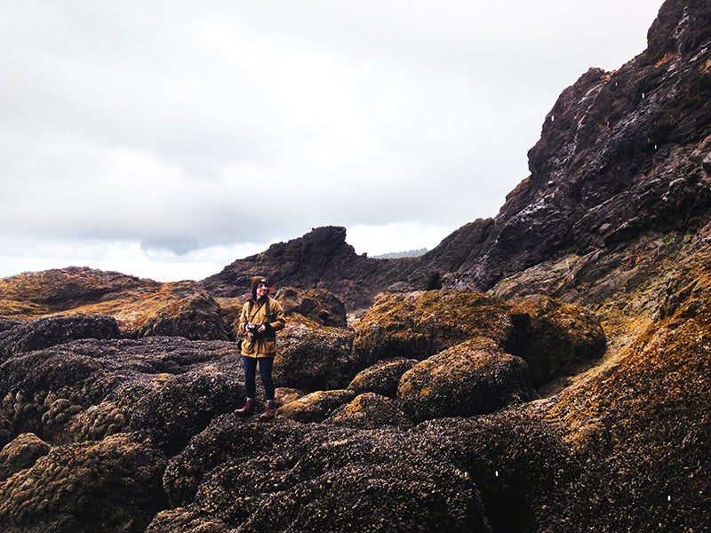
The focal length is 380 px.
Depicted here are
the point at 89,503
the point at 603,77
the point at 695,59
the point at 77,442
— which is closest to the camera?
the point at 89,503

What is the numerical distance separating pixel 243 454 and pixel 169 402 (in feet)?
17.3

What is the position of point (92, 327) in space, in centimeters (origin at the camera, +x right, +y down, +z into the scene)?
(-2080, 482, 3009)

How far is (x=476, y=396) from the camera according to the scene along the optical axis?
1354 centimetres

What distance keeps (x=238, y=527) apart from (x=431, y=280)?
5521 cm

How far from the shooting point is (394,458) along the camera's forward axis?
9781mm

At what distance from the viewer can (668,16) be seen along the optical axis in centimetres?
4662

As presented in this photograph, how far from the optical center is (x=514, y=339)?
57.2 feet

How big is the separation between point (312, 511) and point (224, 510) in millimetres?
3038

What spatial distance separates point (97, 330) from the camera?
99.6 feet

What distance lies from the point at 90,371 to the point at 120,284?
4802 cm

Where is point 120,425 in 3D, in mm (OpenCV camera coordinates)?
(-9579, 6500, 15484)

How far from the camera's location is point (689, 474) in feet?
24.8

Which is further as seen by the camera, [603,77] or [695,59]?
[603,77]

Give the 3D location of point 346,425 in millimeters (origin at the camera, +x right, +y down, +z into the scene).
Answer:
(-326, 5538, 13266)

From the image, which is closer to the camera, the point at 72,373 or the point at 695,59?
the point at 72,373

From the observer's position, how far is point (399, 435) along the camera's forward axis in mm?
11352

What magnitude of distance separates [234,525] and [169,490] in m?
3.83

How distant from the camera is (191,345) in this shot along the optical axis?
96.0 feet

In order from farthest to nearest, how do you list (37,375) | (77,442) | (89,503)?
(37,375)
(77,442)
(89,503)

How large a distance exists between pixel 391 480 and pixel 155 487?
8.91m

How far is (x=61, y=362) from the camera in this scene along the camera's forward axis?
781 inches

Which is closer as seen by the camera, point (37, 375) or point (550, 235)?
point (37, 375)
